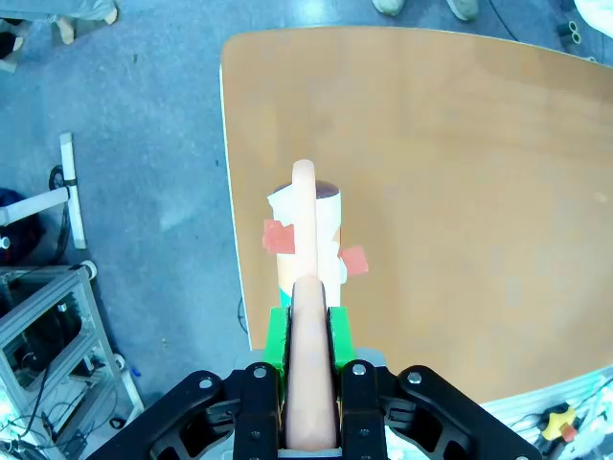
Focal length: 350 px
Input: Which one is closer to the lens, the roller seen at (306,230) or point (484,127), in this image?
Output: the roller seen at (306,230)
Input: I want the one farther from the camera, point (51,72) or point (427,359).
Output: point (51,72)
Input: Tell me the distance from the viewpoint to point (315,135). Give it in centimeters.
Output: 40.8 cm
